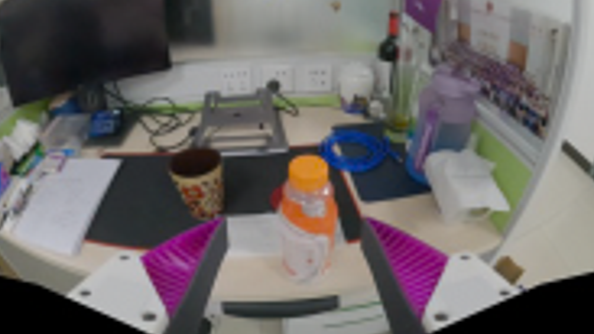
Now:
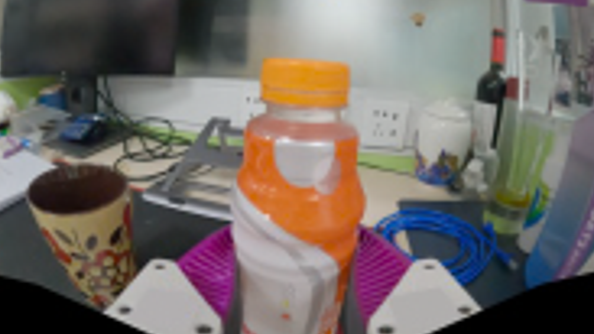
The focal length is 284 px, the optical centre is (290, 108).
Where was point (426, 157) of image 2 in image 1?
[346, 99]
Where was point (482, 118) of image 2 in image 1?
[381, 72]
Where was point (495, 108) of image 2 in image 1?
[390, 65]
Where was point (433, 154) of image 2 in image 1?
[350, 97]
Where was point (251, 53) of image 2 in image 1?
[221, 41]
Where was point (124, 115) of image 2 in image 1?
[133, 102]
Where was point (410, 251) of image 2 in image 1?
[341, 154]
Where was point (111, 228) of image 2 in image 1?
[221, 173]
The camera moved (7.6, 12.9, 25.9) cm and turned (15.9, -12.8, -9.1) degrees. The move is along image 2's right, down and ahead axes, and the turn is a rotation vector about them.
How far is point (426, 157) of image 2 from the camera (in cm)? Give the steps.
In image 1: (346, 99)
Lens distortion: too large to triangulate
Depth: about 41.5 cm
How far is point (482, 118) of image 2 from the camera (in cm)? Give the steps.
In image 1: (381, 72)
Lens distortion: too large to triangulate
Depth: about 39.6 cm
